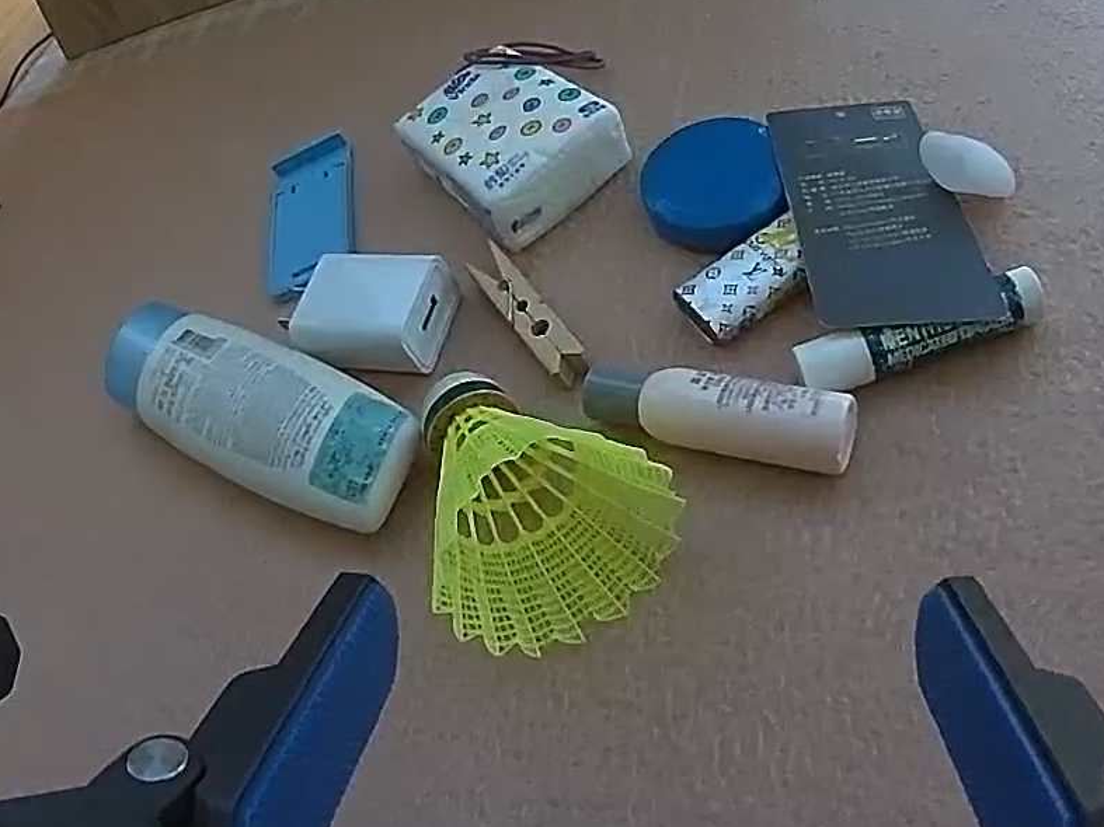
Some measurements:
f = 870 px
Operator: How wide must the gripper open to fit around the yellow shuttlecock at 544,523?
Robot: 0.060 meters.
Operator: How far back from the lens is the yellow shuttlecock at 544,523?
Robot: 0.210 meters.
